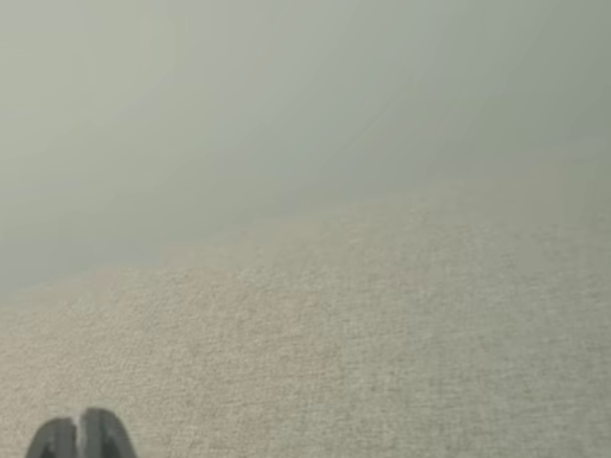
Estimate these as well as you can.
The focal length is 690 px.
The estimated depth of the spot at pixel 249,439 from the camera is 22.5 cm.
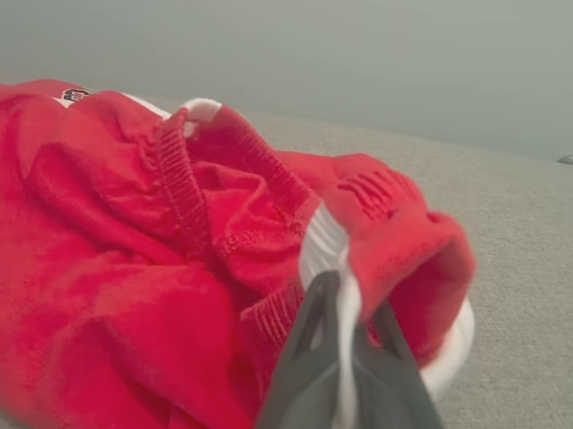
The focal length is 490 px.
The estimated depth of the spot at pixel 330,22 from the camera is 63.4 cm.
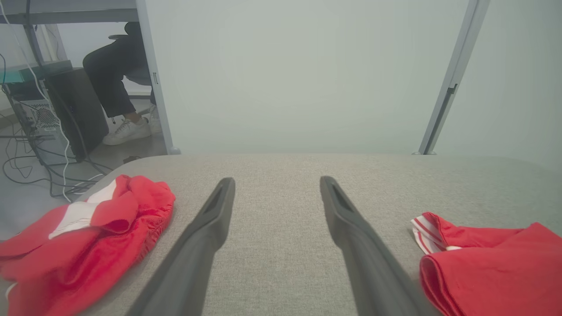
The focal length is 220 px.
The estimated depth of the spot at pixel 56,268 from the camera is 17.4 cm.
